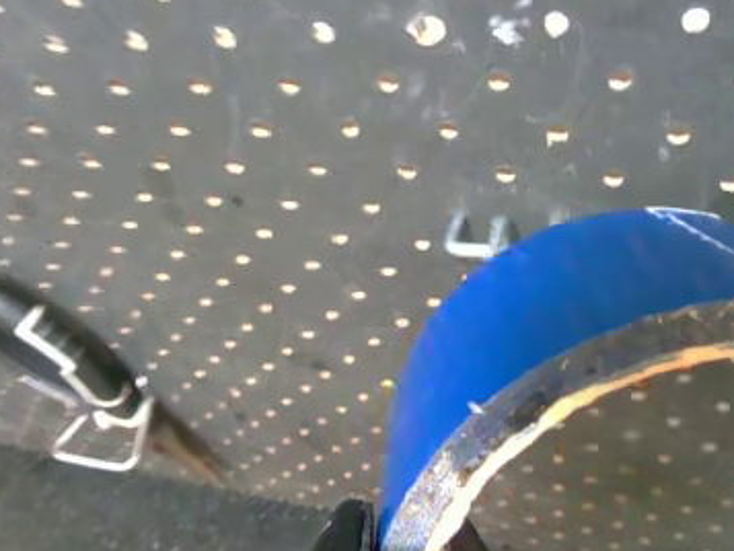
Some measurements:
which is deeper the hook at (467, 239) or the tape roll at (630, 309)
The hook
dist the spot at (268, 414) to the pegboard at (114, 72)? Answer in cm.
17.6 centimeters
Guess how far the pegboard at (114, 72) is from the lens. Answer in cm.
18.7 centimeters
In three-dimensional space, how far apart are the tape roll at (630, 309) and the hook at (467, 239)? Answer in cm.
12.4 centimeters
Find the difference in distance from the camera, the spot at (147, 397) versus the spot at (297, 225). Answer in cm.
12.3 centimeters
